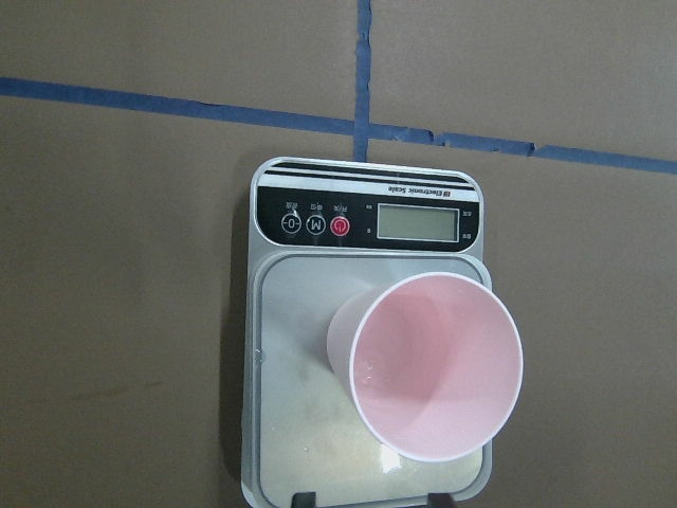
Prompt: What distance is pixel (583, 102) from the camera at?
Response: Approximately 36.2 cm

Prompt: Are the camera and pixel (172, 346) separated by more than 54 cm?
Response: No

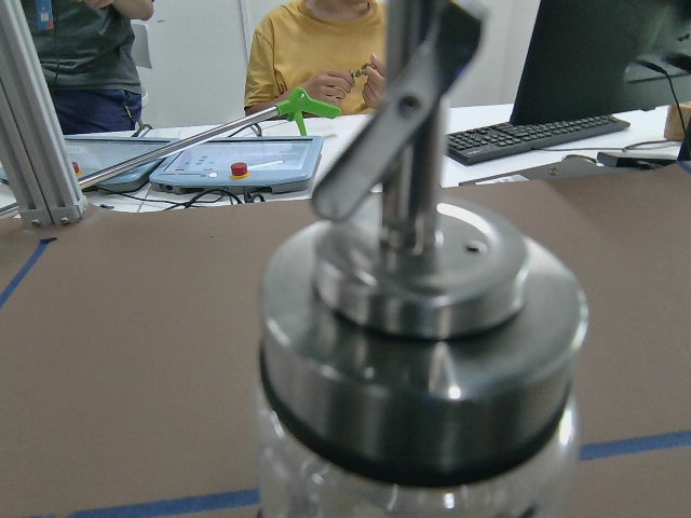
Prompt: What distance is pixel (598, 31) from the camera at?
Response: Approximately 69.0 cm

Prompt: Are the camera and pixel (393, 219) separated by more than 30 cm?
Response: No

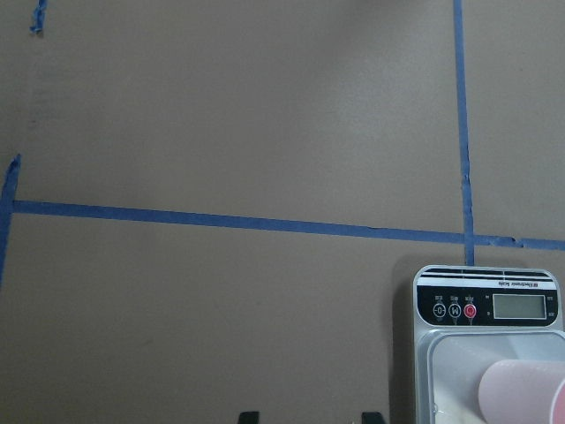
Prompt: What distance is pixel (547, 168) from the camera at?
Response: Approximately 42.1 cm

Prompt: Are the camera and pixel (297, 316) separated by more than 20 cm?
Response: Yes

